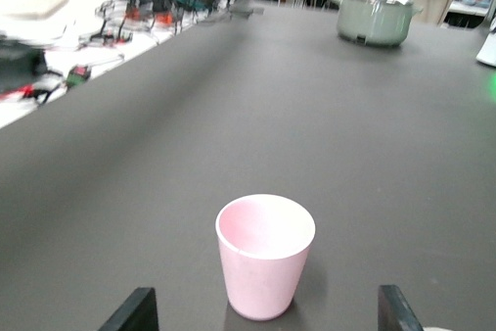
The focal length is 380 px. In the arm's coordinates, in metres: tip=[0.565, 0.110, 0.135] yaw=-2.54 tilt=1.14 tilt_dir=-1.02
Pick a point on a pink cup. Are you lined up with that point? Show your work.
Pink cup: at (265, 232)
Spot straight below the gripper: below the picture
Error right in the picture ≈ -0.006 m
Error up in the picture ≈ 0.146 m
Picture right, in the arm's axes = (cos(yaw), sin(yaw)) = (cos(-2.54), sin(-2.54)) = (-0.824, -0.566)
Picture up, in the arm's axes = (-sin(yaw), cos(yaw)) = (0.566, -0.824)
Move = error right × picture right + error up × picture up = -0.006 × (-0.824, -0.566) + 0.146 × (0.566, -0.824) = (0.088, -0.117) m
New position = tip + move = (0.565, 0.110) + (0.088, -0.117) = (0.653, -0.007) m
Length of the move = √(0.088² + (-0.117)²) = 0.146 m
Lined up (within 0.02 m)? 0.146 ≥ 0.02, so no
